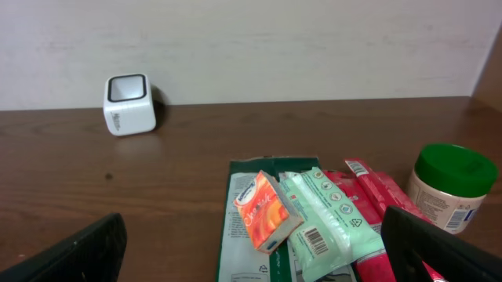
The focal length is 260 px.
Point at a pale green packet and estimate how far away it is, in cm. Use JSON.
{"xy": [335, 238], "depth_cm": 23.9}
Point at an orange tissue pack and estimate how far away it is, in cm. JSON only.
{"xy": [271, 216], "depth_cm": 24.7}
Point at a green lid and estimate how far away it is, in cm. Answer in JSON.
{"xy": [453, 169], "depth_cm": 25.4}
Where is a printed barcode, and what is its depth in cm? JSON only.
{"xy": [312, 235], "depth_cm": 24.5}
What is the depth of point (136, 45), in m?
0.54
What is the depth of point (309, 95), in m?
0.60
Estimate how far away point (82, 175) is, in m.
0.39
